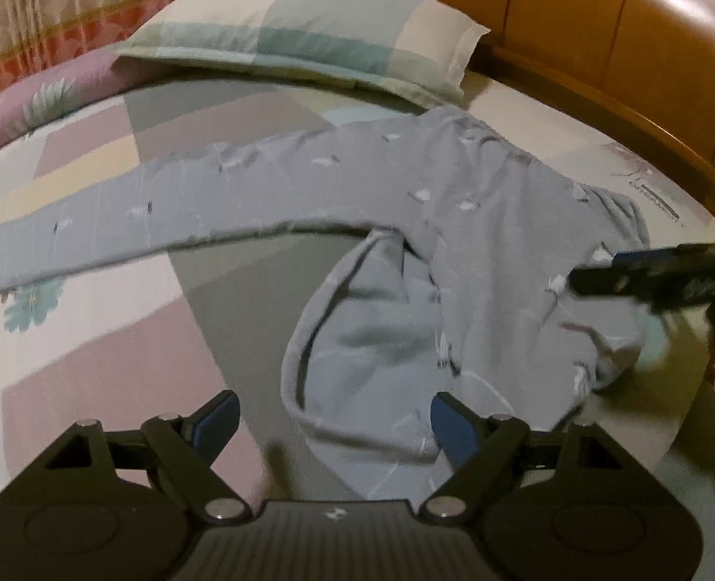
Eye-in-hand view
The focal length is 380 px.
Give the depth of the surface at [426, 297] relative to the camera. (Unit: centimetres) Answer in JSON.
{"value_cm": 25.2}

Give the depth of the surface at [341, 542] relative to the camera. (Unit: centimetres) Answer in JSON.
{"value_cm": 4.9}

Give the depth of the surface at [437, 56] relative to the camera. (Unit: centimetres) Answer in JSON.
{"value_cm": 46.1}

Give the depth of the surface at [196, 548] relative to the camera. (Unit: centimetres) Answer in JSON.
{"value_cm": 4.5}

